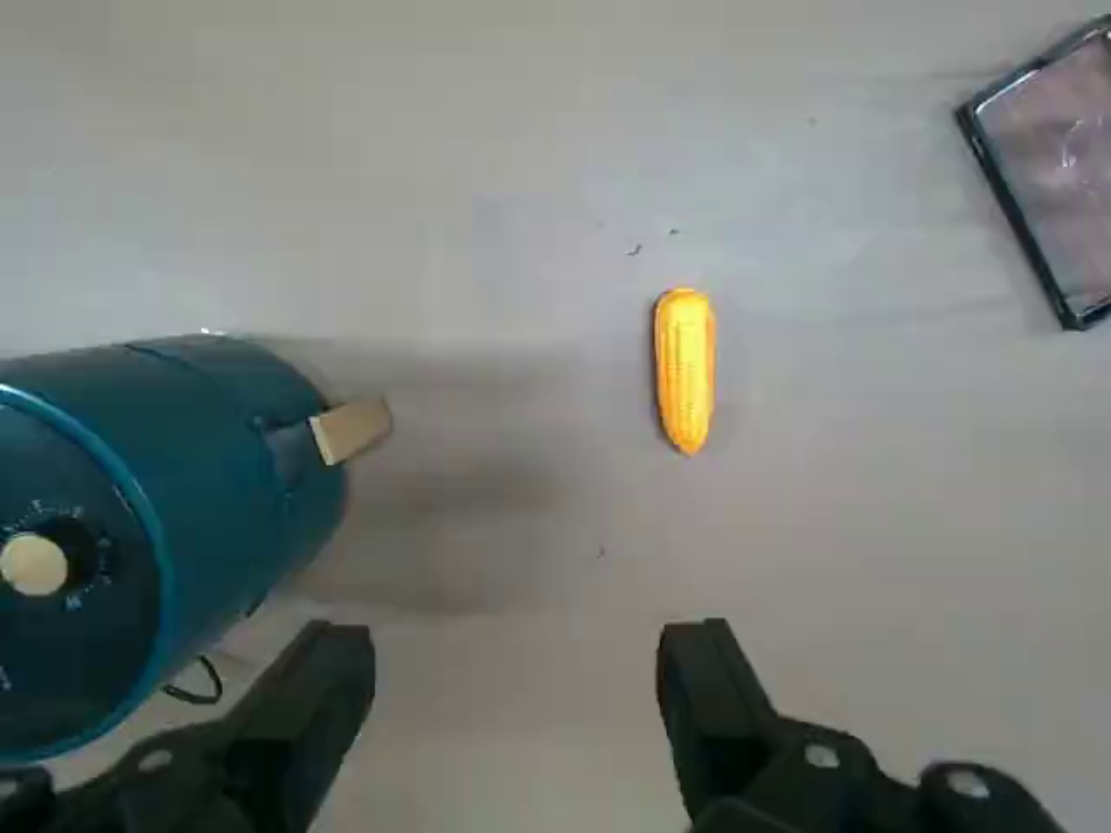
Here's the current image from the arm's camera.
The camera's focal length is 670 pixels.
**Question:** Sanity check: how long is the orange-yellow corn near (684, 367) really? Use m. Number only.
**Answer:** 0.134

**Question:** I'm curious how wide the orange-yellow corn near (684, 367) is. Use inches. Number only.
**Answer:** 1.9

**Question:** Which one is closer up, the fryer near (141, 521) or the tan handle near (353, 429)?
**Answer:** fryer

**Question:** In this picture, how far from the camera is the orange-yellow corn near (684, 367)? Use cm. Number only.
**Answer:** 53.3

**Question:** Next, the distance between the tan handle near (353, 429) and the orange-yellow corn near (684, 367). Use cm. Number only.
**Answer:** 26.0

